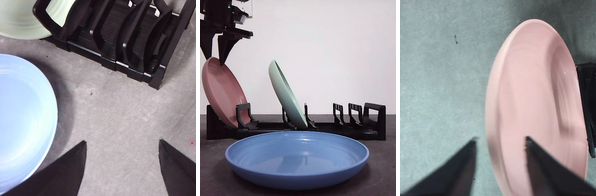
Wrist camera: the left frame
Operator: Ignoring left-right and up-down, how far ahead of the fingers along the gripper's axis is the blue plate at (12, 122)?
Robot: 148 mm
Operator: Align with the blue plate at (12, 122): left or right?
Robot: left
